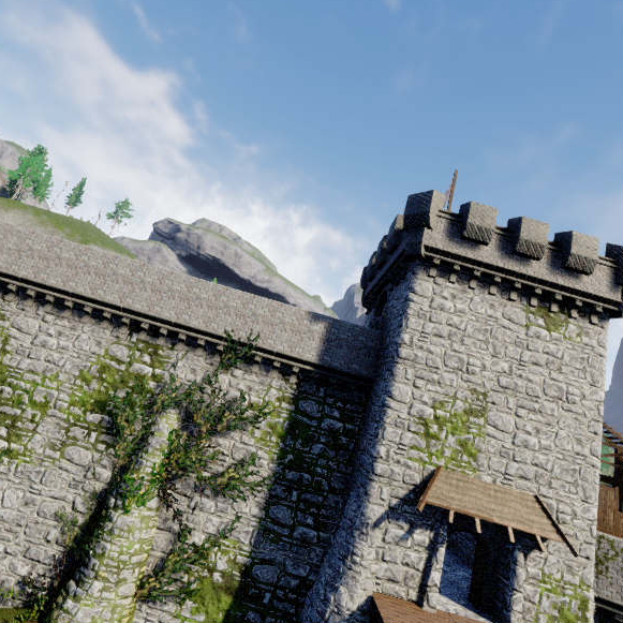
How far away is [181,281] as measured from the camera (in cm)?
1795

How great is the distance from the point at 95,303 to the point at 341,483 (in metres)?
15.2

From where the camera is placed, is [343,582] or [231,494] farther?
[231,494]

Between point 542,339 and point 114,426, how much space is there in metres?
20.7

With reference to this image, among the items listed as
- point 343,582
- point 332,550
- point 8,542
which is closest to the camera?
point 343,582

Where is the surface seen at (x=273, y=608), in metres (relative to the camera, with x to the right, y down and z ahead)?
(-1.66, 13.21, 15.30)

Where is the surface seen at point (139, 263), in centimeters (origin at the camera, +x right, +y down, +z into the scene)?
(-900, -252, 1802)

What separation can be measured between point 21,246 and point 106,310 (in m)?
5.71

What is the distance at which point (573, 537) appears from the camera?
554 inches

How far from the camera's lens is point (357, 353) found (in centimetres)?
1774

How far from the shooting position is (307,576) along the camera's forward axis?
51.4 feet

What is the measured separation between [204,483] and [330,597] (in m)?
7.18

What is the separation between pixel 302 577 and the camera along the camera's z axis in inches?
616

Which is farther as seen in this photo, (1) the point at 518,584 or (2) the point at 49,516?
(2) the point at 49,516

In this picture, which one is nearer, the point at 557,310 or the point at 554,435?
the point at 554,435

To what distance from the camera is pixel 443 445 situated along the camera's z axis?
573 inches

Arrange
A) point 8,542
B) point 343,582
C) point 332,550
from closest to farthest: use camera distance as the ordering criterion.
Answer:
point 343,582
point 332,550
point 8,542

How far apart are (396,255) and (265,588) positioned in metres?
17.1

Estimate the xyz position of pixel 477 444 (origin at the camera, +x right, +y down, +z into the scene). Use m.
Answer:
(7.11, 5.69, 14.67)

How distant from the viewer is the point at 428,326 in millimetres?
15742

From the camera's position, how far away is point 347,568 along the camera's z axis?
43.5 ft

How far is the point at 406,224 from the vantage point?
1677 centimetres

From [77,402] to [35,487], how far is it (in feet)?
12.9
